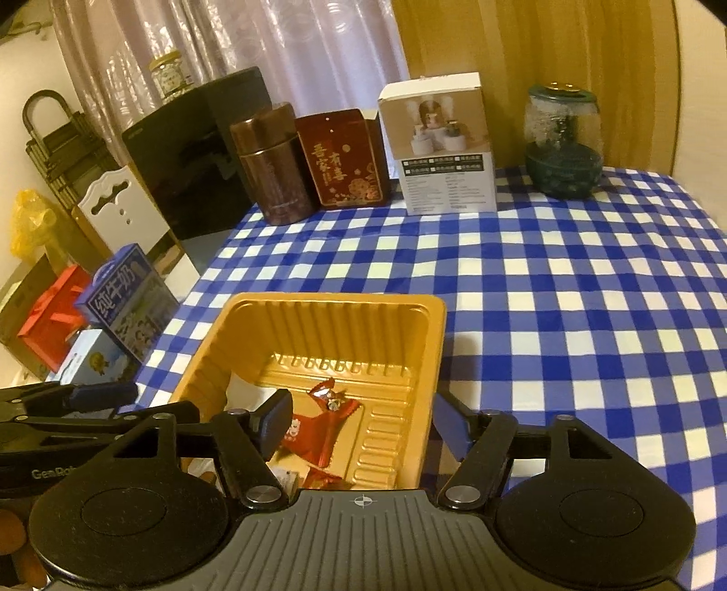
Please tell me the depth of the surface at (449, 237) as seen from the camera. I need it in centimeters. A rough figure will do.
~43 centimeters
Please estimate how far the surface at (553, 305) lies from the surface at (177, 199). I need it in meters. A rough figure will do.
~0.90 meters
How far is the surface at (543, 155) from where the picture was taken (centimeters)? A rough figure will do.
~40 centimeters
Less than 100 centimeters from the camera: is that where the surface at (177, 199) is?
yes
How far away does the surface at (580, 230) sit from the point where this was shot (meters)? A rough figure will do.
~0.37 meters
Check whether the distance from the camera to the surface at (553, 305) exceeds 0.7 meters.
no
